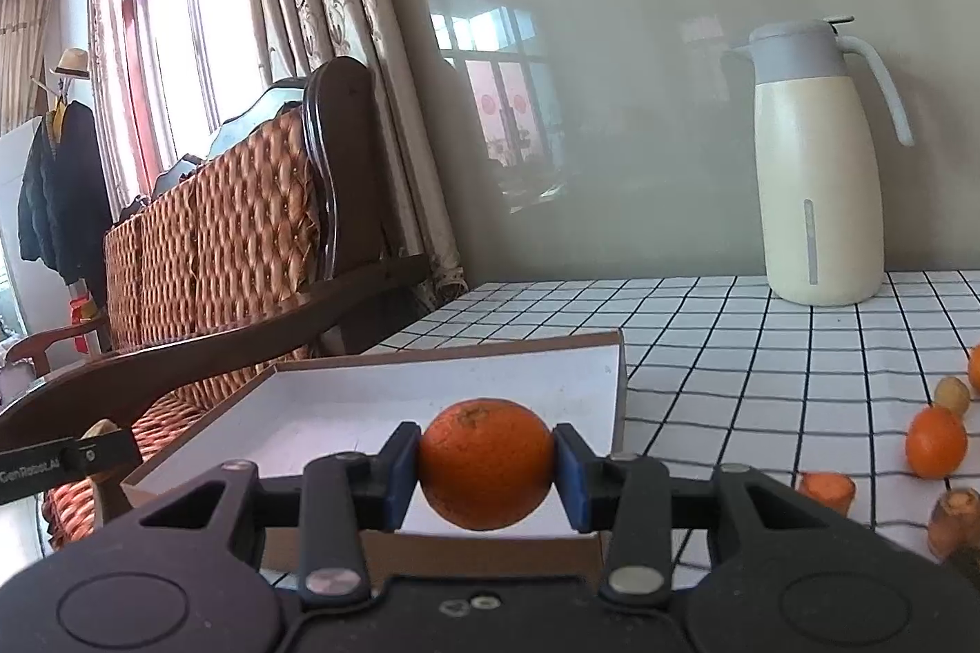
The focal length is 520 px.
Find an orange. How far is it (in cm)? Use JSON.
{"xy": [486, 474], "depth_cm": 11.0}
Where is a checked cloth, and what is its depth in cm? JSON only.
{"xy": [741, 340], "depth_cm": 40.7}
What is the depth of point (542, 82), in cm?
66.0
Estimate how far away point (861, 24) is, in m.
0.394
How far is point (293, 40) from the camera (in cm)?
78.5
